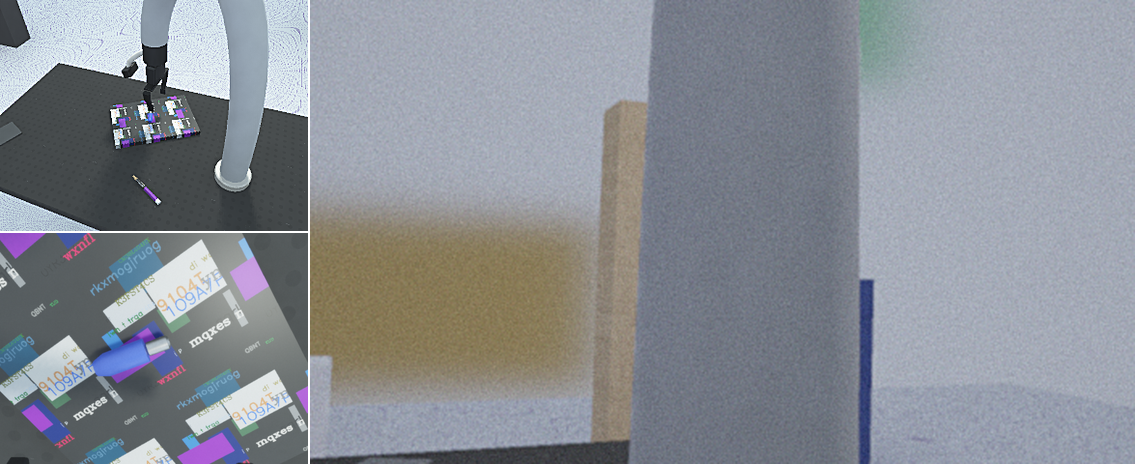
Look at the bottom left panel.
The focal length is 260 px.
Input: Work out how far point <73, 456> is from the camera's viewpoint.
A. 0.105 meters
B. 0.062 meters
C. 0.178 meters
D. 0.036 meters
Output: C
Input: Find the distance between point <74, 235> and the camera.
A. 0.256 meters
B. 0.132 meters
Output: B
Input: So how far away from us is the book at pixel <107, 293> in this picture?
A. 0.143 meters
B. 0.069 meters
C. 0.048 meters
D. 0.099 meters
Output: A
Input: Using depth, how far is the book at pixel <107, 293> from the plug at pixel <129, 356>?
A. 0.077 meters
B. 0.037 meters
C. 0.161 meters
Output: B
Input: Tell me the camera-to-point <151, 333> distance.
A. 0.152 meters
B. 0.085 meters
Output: A
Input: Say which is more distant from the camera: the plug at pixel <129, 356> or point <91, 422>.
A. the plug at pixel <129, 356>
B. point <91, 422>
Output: B
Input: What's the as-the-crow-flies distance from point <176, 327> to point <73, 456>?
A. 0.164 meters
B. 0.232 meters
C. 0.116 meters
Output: C
